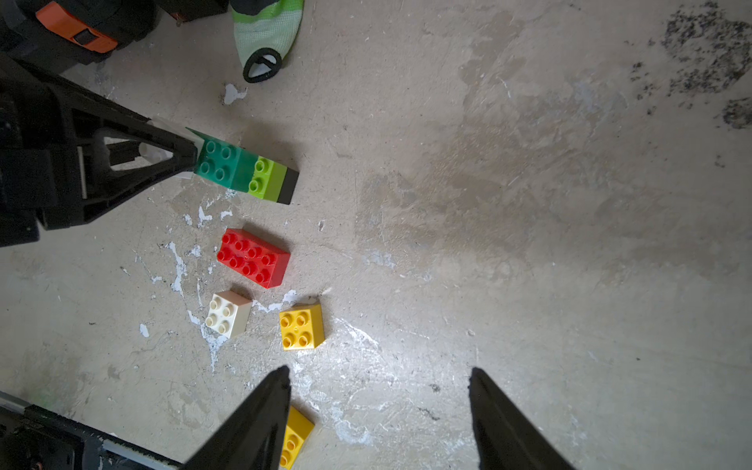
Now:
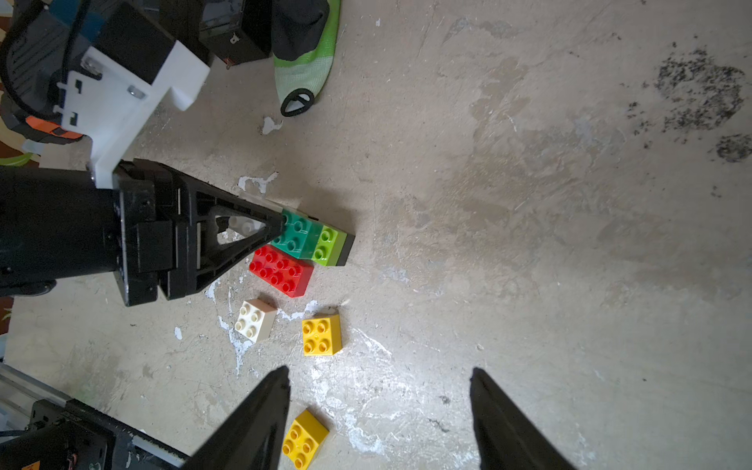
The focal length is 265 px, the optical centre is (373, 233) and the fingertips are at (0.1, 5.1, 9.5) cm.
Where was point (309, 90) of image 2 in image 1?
[275, 50]
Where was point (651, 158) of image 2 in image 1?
[654, 125]
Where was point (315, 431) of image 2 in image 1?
[299, 427]
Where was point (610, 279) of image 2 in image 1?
[607, 257]
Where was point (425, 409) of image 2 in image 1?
[415, 398]
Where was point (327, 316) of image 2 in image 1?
[307, 307]
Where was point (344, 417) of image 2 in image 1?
[330, 410]
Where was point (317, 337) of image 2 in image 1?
[297, 330]
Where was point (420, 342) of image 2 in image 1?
[408, 330]
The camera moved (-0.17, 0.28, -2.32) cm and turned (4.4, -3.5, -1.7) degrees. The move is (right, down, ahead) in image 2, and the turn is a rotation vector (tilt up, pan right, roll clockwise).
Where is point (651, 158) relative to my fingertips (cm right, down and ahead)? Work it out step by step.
Match in image 1: (654, 125)
Lens distortion: small
With the camera's turn undone = (654, 125) rotated by (-4.4, 3.5, 1.7) degrees = (685, 150)
Disparity in x = 685 − 651 = 34 px
Pixels from centre = 685 − 373 = 312 px
Depth = (focal length × move right − pixels from centre × move ahead) / disparity = (265 × (-0.17) − 312 × (-2.32)) / 34 = (-45.05 − (-723.84)) / 34 = 678.79 / 34 = 20.0 cm
Right of the camera ≈ 21.0 cm
Down from the camera ≈ -5.3 cm
Offset = (right, down, depth) − fingertips = (21.0, -5.3, 20.0) − (0.1, 5.1, 9.5) = (20.9, -10.4, 10.5) cm
Between the fingers? no
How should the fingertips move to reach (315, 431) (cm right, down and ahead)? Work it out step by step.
Match in image 1: (299, 427)
Lens distortion: small
With the camera's turn undone = (299, 427) rotated by (-4.4, 3.5, 1.7) degrees = (306, 454)
Disparity in y = 454 − 431 = 23 px
Pixels from centre = 454 − 233 = 221 px
Depth = (focal length × move down − pixels from centre × move ahead) / disparity = (265 × 0.28 − 221 × (-2.32)) / 23 = (74.2 − (-512.72)) / 23 = 586.92 / 23 = 25.5 cm
Right of the camera ≈ -5.6 cm
Down from the camera ≈ 17.8 cm
Offset = (right, down, depth) − fingertips = (-5.6, 17.8, 25.5) − (0.1, 5.1, 9.5) = (-5.7, 12.7, 16.0) cm
Between the fingers? no
